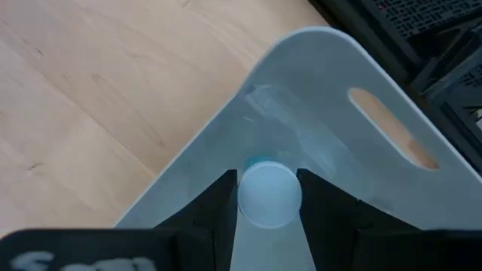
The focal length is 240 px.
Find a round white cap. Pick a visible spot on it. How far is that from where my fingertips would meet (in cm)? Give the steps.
Where the fingertips would meet: pixel (266, 178), depth ≈ 10.9 cm
Round white cap: pixel (269, 187), depth ≈ 9.5 cm
Forward = object depth - fingertip depth = 9.5 - 10.9 = -1.4 cm
Right of the fingertips ≈ 0.0 cm
Down from the fingertips ≈ 0.2 cm
Straight-line distance = √(forward² + right² + down²) = √((-1.4)² + 0.0² + 0.2²) = 1.4 cm
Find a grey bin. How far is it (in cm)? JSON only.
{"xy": [290, 120], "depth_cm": 17.0}
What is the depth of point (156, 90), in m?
0.16
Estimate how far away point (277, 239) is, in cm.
17.6
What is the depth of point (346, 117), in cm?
13.8
